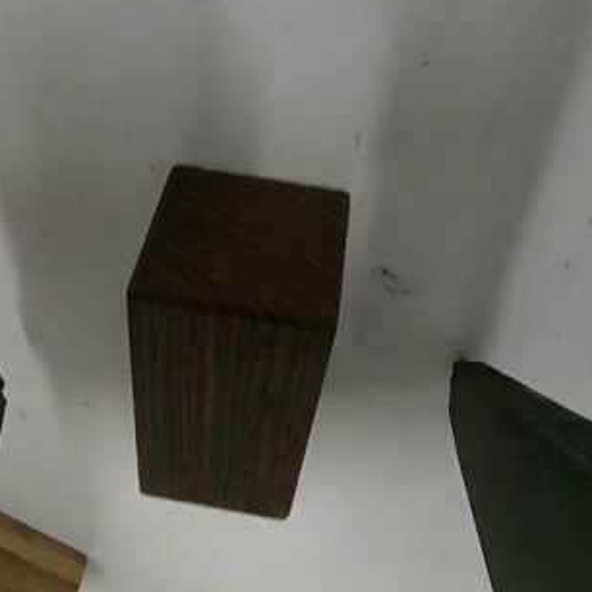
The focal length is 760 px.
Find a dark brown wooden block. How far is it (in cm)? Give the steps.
Pixel: (240, 341)
Edges: (128, 325), (328, 358)
Size in pixels = √((328 − 128)² + (358 − 325)²) = 203 px
Actual size ≈ 2.9 cm
Distance = focal length × actual size ÷ size in pixels = 760 × 2.9 ÷ 203 = 10.9 cm
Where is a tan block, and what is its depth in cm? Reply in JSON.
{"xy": [18, 579], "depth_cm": 23.0}
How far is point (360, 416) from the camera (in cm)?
16.5
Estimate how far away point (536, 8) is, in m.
0.094
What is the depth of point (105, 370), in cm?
16.8
